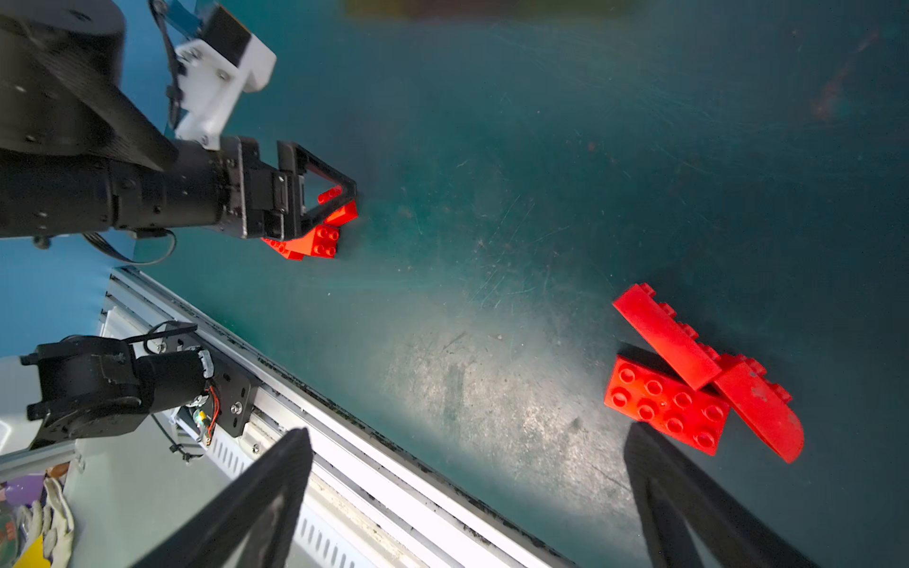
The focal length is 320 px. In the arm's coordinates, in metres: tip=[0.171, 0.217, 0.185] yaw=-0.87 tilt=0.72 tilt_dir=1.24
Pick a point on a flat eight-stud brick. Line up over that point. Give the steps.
Flat eight-stud brick: at (664, 403)
Spot straight below the gripper: (541, 361)
Error right in the image ≈ 0.079 m
Error up in the image ≈ -0.018 m
Image right, in the arm's axes = (cos(yaw), sin(yaw)) = (cos(-0.87), sin(-0.87)) = (0.645, -0.764)
Image up, in the arm's axes = (-sin(yaw), cos(yaw)) = (0.764, 0.645)
Move = error right × image right + error up × image up = 0.079 × (0.645, -0.764) + (-0.018) × (0.764, 0.645) = (0.037, -0.072) m
New position = tip + move = (0.171, 0.217) + (0.037, -0.072) = (0.208, 0.145) m
Length of the move = √(0.037² + (-0.072)²) = 0.081 m
Lined up before moving (within 0.02 m)? 0.081 ≥ 0.02, so no
